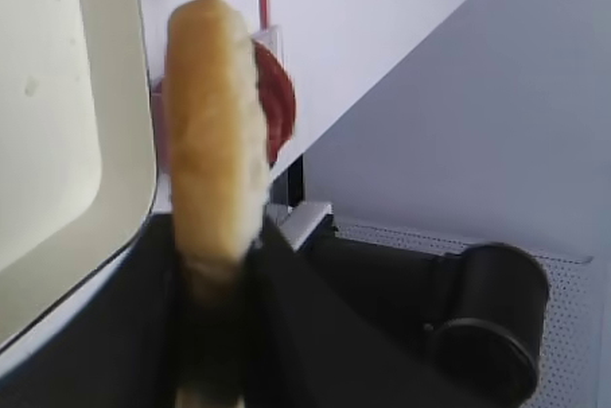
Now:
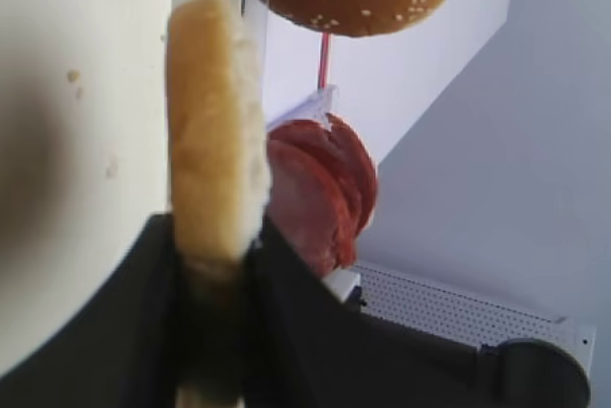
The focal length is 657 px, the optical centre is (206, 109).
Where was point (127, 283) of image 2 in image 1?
on the gripper
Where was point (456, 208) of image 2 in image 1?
[474, 160]
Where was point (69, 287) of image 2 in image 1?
out of view
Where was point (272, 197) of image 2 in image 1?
hidden
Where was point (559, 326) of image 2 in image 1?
[587, 266]
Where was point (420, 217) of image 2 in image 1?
[440, 173]
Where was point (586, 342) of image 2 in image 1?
out of view
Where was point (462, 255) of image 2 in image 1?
[485, 206]
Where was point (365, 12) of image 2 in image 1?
out of view
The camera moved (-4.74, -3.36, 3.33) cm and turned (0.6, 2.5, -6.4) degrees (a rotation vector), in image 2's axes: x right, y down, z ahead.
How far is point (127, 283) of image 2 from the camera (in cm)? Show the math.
In image 1: it moves with the camera, so can't triangulate
Estimated depth: about 9.0 cm
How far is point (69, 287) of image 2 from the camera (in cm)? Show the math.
In image 1: out of view, so can't triangulate
Estimated depth: about 20.9 cm
